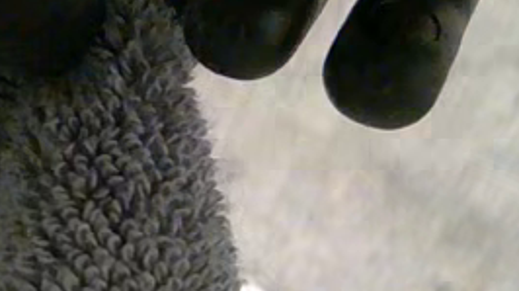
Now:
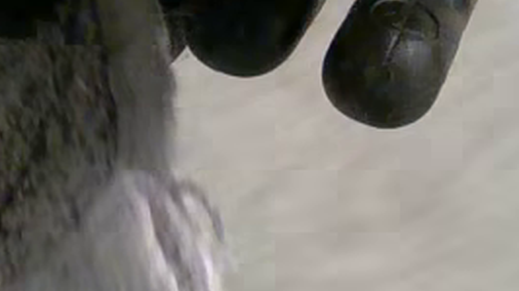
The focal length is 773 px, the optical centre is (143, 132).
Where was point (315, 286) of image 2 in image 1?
out of view
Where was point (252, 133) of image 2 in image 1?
out of view
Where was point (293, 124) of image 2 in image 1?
out of view
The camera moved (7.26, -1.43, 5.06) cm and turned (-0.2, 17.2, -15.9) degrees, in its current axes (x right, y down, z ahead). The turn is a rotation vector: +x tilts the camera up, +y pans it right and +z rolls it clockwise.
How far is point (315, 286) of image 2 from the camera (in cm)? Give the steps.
Match in image 1: out of view, so can't triangulate
Depth ≈ 57.1 cm
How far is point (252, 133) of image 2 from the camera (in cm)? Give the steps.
Match in image 1: out of view, so can't triangulate
Depth ≈ 56.6 cm
